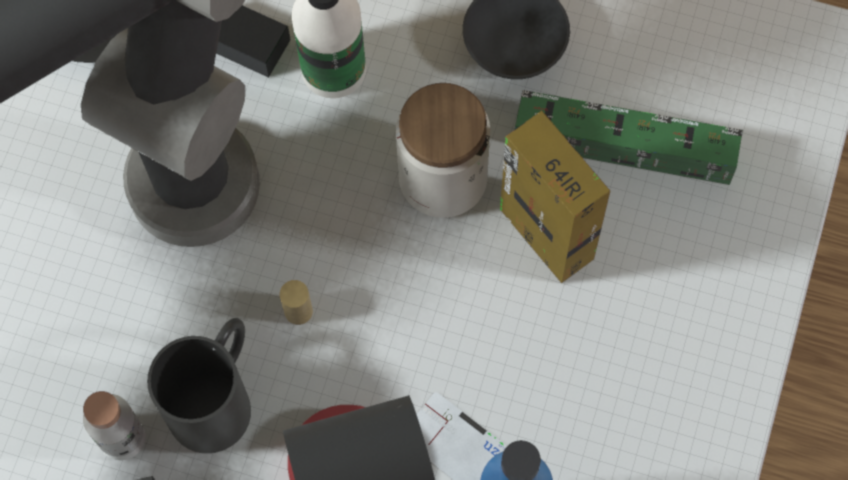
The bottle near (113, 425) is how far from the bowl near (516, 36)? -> 0.55 metres
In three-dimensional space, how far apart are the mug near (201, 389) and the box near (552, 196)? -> 0.37 metres
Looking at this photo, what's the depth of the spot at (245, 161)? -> 1.65 metres
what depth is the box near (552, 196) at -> 1.50 metres
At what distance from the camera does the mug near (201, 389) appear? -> 1.61 metres
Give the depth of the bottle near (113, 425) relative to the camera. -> 1.51 metres
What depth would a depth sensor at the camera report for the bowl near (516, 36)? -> 1.73 metres
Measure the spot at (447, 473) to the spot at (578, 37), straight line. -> 0.45 metres
